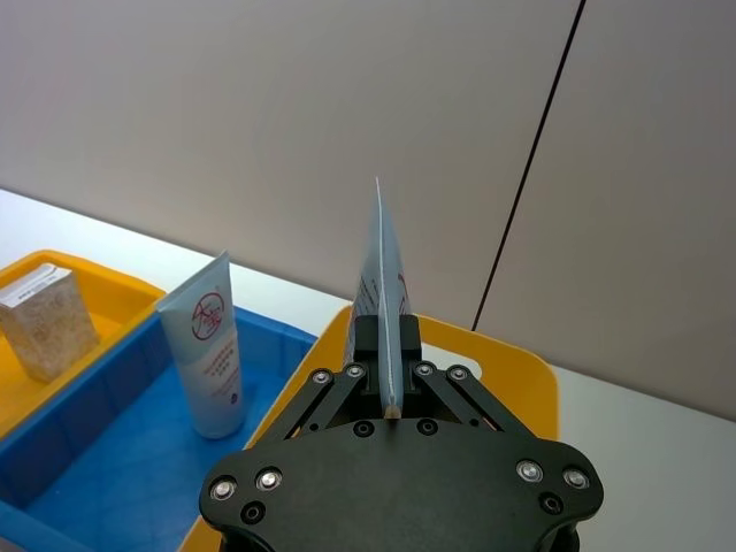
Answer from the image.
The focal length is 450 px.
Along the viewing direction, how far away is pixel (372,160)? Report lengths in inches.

It's 19.6 inches away.

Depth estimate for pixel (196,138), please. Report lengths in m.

I'd say 0.555 meters.

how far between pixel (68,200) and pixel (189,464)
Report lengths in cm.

Roughly 50.2 centimeters in a straight line.

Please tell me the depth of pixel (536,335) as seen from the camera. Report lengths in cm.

Roughly 56.0 centimeters from the viewpoint.

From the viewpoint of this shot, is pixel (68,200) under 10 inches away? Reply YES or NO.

NO

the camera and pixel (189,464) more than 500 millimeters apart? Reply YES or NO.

NO

